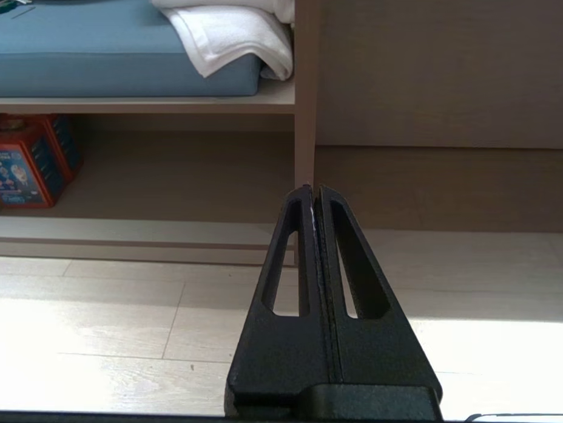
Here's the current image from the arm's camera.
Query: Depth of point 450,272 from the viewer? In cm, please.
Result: 93.3 centimetres
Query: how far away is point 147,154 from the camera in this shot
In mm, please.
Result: 1188 millimetres
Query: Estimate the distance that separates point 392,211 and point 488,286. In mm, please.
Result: 302 millimetres
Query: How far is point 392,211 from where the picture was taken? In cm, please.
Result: 108.5 centimetres
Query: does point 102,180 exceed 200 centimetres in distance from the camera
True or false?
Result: False
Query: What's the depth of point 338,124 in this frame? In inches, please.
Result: 50.0 inches
